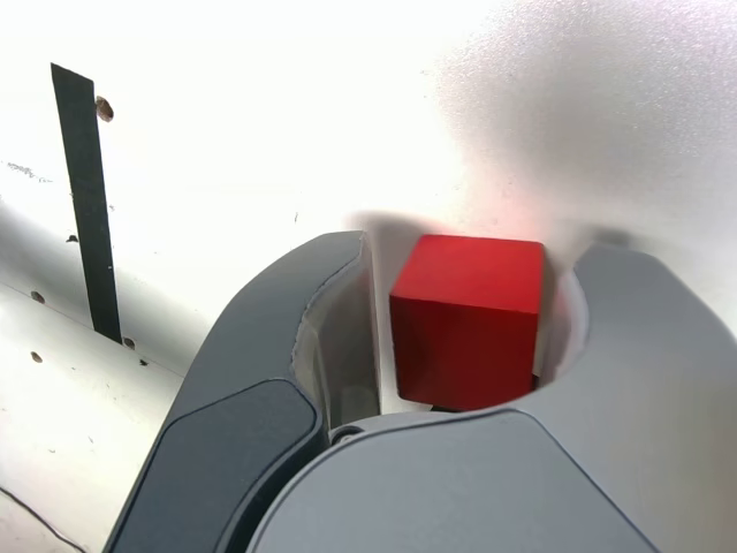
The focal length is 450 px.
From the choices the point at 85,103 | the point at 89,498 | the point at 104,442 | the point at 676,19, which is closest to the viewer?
the point at 676,19

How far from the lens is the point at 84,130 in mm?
185

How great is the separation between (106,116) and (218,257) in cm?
7.0

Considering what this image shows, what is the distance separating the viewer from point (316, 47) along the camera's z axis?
0.446ft

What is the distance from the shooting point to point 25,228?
23.3 centimetres

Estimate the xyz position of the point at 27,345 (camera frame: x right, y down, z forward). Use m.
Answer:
(-0.229, 0.046, 0.301)

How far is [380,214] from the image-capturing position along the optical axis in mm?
158

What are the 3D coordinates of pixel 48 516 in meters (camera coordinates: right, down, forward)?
(-0.354, 0.268, 0.499)

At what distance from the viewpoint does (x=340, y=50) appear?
0.134 meters

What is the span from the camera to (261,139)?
0.159 m

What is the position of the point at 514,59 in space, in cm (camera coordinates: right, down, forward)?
(4.0, -5.9, 12.0)

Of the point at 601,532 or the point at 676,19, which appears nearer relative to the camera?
the point at 601,532

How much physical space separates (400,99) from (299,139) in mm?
38

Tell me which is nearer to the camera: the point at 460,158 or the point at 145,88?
the point at 460,158

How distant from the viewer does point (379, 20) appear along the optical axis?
126mm

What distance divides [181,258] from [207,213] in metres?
0.033

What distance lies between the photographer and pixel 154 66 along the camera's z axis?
158 mm

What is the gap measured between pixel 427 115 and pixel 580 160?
0.046 meters

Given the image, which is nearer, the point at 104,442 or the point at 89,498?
the point at 104,442

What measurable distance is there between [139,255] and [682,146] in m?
0.215

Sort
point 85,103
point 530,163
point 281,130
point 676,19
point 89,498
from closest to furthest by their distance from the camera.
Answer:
point 676,19 < point 530,163 < point 281,130 < point 85,103 < point 89,498

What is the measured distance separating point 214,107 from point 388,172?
0.067 m

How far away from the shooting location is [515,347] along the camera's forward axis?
11.7 cm
